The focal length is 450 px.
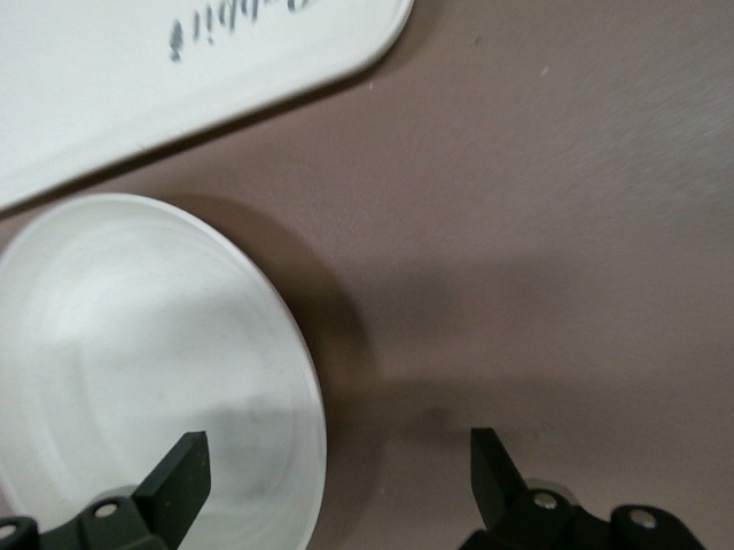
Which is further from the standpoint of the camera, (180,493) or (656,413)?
(656,413)

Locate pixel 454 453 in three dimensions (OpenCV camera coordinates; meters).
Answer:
(0.035, 0.074, 0.184)

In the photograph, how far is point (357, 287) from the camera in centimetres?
18.8

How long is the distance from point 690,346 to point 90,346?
0.902 ft

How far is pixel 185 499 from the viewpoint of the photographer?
0.130 metres

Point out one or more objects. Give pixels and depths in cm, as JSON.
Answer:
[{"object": "plate", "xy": [138, 344], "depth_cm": 22.7}, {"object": "tray", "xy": [172, 69], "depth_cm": 19.4}]

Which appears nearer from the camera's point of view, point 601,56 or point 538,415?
point 601,56

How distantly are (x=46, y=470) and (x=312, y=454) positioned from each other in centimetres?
16.9

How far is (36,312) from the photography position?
234 mm

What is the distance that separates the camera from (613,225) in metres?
0.155

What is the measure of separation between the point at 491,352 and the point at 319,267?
7.9 centimetres

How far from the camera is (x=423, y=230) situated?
0.176m

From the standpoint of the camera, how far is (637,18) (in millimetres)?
146

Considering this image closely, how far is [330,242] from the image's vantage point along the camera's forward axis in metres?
0.189

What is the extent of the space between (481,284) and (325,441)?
9.4 cm

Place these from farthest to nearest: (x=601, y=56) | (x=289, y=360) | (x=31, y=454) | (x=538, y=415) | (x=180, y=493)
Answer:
(x=31, y=454) → (x=289, y=360) → (x=538, y=415) → (x=601, y=56) → (x=180, y=493)

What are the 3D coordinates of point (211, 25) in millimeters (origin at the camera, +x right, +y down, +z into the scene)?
(-67, -106, 186)

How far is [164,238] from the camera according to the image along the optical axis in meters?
0.204
